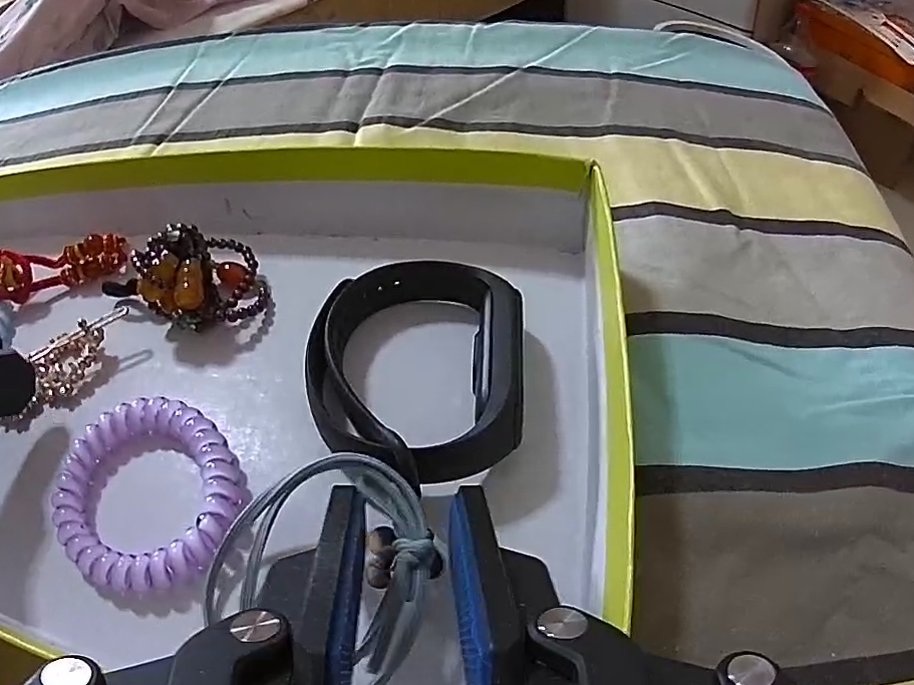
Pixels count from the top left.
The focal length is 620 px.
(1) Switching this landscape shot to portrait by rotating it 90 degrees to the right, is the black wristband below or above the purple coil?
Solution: Below.
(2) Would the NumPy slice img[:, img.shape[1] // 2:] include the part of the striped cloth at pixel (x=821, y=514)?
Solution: Yes.
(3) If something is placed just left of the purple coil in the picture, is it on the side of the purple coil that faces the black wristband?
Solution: No.
